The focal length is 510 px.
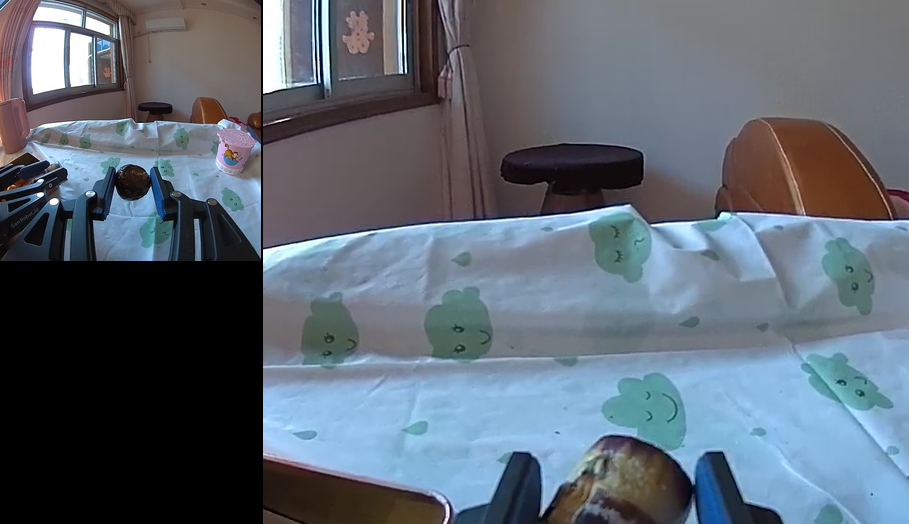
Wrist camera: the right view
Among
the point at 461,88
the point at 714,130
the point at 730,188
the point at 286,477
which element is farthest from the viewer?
the point at 714,130

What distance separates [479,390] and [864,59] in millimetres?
2477

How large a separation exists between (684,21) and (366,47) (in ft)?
4.615

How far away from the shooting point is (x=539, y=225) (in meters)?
0.360

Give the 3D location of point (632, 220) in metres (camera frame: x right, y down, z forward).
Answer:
(0.033, -0.030, 0.368)

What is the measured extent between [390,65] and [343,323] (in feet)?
6.809

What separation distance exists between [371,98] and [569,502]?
193.5 centimetres

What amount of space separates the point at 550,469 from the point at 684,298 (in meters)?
0.155

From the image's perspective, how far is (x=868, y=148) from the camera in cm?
216.5

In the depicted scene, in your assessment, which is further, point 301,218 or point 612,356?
point 301,218

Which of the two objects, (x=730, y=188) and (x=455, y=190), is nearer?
(x=730, y=188)

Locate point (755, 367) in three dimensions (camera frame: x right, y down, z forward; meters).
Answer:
(0.104, 0.063, 0.293)

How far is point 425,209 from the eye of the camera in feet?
6.997

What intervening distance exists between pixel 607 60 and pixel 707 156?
66.7 centimetres

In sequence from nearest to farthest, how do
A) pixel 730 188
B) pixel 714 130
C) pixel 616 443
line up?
pixel 616 443 < pixel 730 188 < pixel 714 130

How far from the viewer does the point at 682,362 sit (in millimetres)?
301

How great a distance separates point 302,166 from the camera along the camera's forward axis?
4.542ft

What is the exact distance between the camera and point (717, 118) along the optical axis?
7.493 feet

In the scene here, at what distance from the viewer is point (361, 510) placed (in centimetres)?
15.6

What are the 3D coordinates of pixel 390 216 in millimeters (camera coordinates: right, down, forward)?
(-767, -195, 1879)

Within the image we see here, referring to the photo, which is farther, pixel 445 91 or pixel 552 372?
pixel 445 91

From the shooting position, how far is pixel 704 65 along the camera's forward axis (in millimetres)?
2210

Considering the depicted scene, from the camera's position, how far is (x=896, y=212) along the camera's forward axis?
111.4 centimetres
